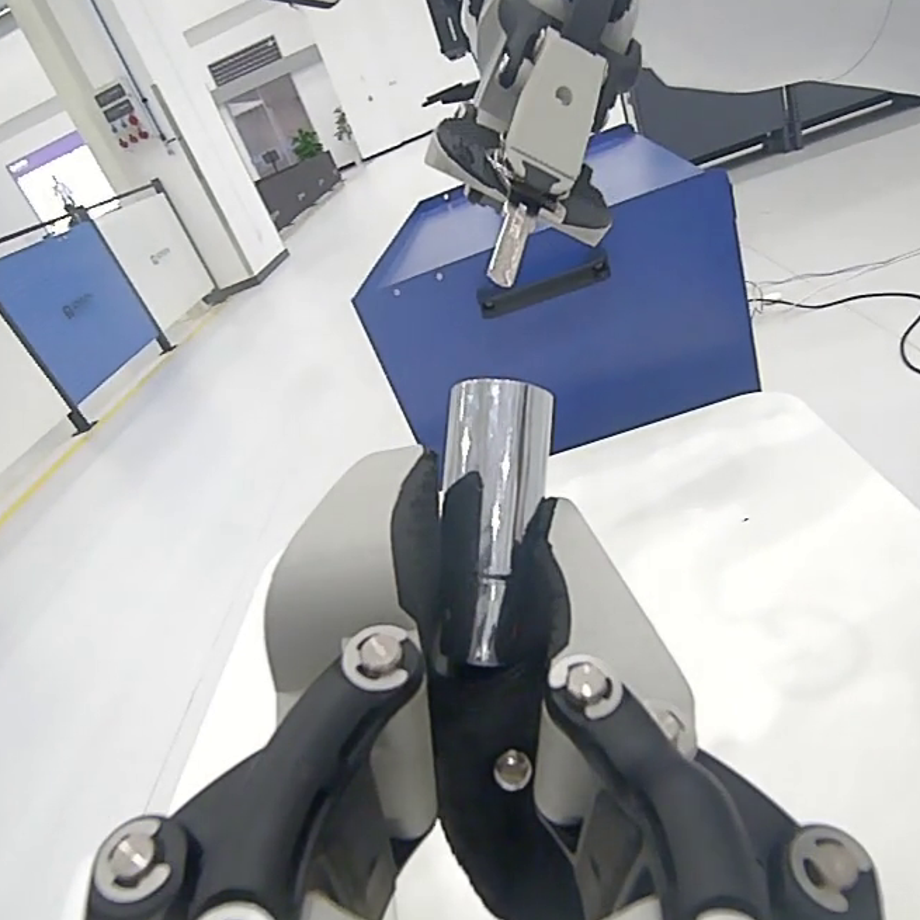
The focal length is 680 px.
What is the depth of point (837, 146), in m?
3.522
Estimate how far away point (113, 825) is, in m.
1.348
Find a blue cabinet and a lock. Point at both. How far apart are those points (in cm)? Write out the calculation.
Blue cabinet: pixel (579, 305), depth ≈ 71.2 cm
Lock: pixel (497, 527), depth ≈ 11.6 cm
Gap in the image plane ≈ 24.3 cm
Depth gap = 71.2 - 11.6 = 59.6 cm
Distance = sqrt(gap in the image plane^2 + depth gap^2) = sqrt(24.3^2 + 59.6^2) = 64.4 cm
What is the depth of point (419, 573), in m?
0.106
